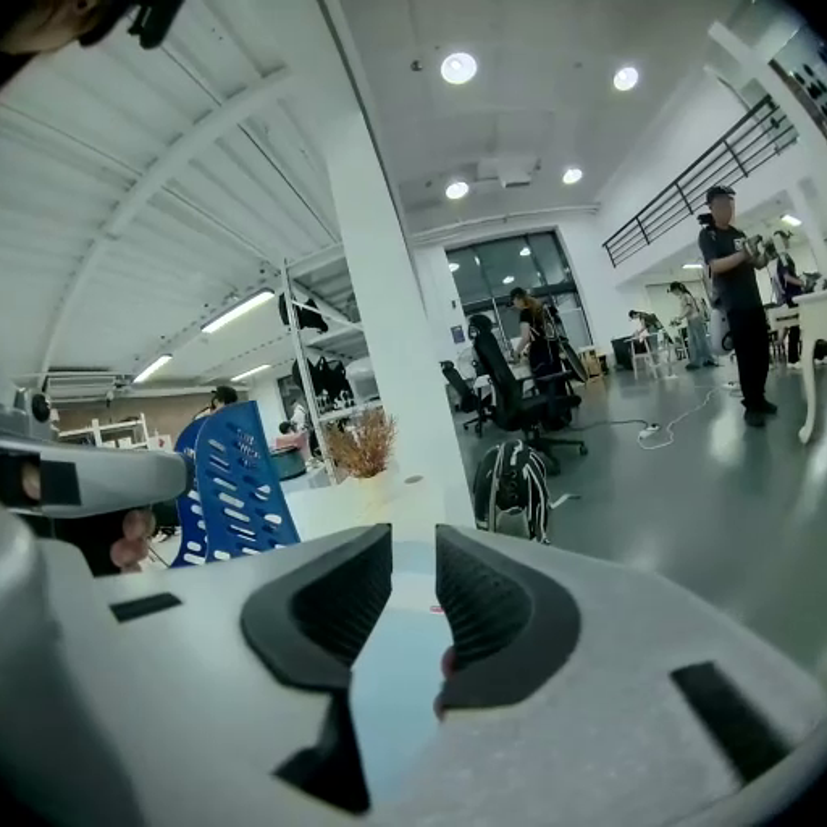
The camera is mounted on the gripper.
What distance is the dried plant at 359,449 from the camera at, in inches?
That's 23.2 in.
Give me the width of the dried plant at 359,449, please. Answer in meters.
Maybe 0.176 m.
